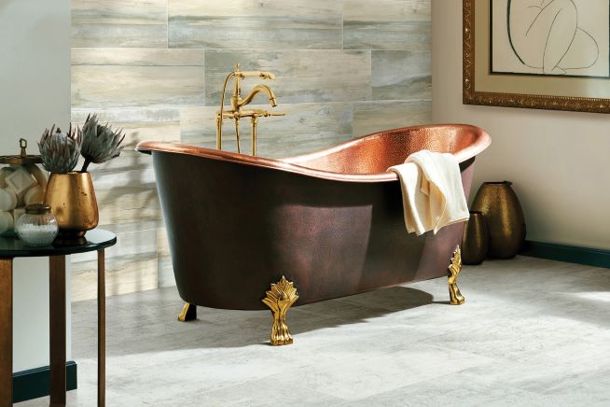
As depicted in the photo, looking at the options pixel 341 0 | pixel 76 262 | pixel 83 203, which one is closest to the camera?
pixel 83 203

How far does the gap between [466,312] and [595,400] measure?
1.77 meters

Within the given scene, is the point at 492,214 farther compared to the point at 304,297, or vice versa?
the point at 492,214

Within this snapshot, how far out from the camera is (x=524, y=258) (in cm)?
801

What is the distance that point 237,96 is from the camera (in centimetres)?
669

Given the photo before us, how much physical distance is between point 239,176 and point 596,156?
2970 millimetres

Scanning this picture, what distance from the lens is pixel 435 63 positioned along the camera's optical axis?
8635 millimetres

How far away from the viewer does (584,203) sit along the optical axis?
773 centimetres

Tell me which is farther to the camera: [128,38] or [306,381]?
[128,38]

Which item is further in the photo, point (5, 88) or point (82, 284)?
point (82, 284)

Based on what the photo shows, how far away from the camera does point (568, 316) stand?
607 cm

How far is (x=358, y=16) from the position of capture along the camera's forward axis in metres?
7.95

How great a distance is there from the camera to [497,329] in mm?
5779

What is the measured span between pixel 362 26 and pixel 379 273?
2418 mm

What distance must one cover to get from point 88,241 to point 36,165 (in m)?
0.37

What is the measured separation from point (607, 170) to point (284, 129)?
173 cm

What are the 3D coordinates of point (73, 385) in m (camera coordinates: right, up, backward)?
(-0.76, -0.60, -4.65)

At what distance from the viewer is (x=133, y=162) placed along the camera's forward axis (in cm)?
677

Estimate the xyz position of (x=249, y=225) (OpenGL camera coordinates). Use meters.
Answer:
(-0.21, -0.08, -5.33)

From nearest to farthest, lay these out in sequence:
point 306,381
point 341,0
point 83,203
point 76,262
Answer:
point 83,203, point 306,381, point 76,262, point 341,0

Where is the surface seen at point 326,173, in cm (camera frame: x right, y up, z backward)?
(8, 12, -541)

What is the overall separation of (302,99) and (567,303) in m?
1.98

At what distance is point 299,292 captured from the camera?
5550 millimetres
